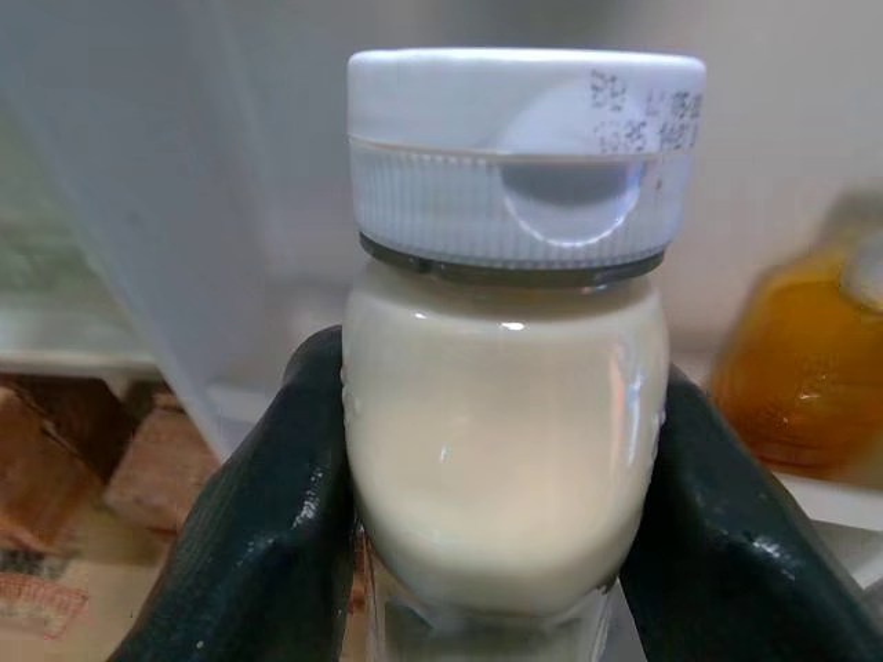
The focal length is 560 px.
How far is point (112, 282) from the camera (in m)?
0.22
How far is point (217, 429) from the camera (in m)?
0.29
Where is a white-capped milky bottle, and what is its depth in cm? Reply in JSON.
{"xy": [519, 175], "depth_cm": 5.5}
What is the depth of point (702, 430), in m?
0.07
